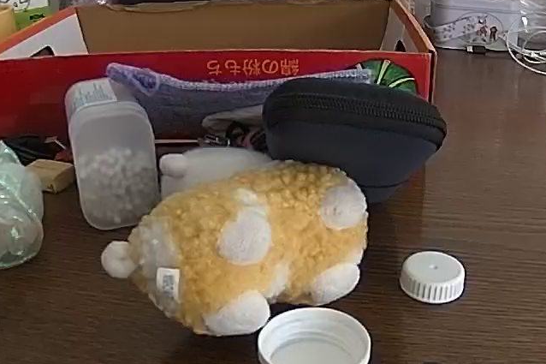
1. To move the red box near x=20, y=79 away from the middle of the image, do I slide it left or right?
left
2. To list the plush toy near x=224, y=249 ahead of the black zip pouch when naming things across the image from one edge to the other, which edge, left or right, do you begin at?
left
3. If a line-scan sensor read this frame column by column starting from the left edge, which would it capture first, the black zip pouch or the plush toy?
the plush toy
4. Is less or more of the red box near x=20, y=79 found on the photo's left half than on its right half?
more
